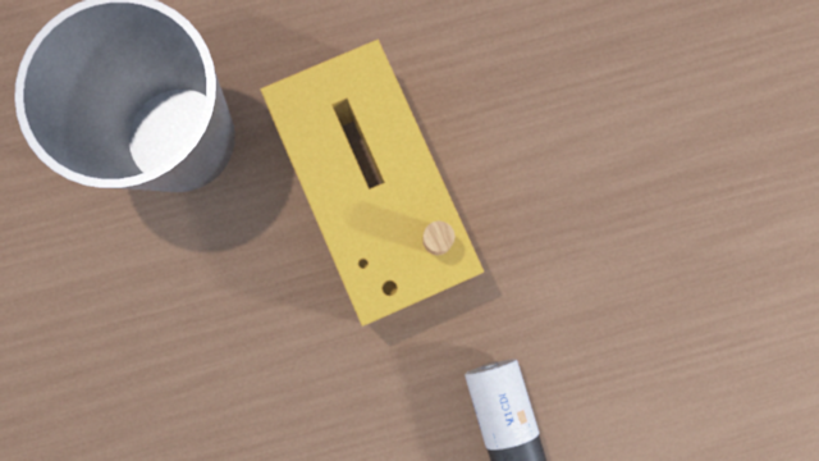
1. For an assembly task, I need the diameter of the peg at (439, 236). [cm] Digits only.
1.3
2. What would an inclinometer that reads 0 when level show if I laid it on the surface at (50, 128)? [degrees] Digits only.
81
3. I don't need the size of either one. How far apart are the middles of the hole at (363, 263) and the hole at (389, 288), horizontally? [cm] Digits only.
1.6
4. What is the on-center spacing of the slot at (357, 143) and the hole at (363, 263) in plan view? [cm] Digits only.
5.6
